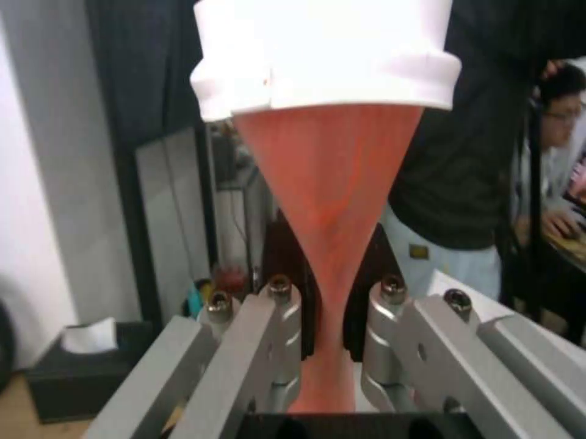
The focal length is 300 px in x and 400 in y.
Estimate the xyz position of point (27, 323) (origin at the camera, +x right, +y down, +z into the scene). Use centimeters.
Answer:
(-56.8, 16.6, 61.0)

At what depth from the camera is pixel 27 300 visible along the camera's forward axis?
60.9cm

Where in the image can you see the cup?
(329,183)

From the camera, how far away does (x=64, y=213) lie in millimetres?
682

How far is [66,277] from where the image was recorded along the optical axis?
2.290 ft

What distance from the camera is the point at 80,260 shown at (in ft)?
2.41

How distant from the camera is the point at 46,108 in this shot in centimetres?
62.9

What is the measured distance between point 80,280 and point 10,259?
172 millimetres

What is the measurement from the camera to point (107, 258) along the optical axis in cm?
82.0

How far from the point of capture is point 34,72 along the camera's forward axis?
60.4cm

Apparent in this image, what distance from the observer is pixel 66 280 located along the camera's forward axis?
694mm

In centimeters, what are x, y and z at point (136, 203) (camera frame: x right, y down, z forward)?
(-44.5, -3.3, 81.6)

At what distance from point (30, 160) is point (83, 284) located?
25.9 centimetres
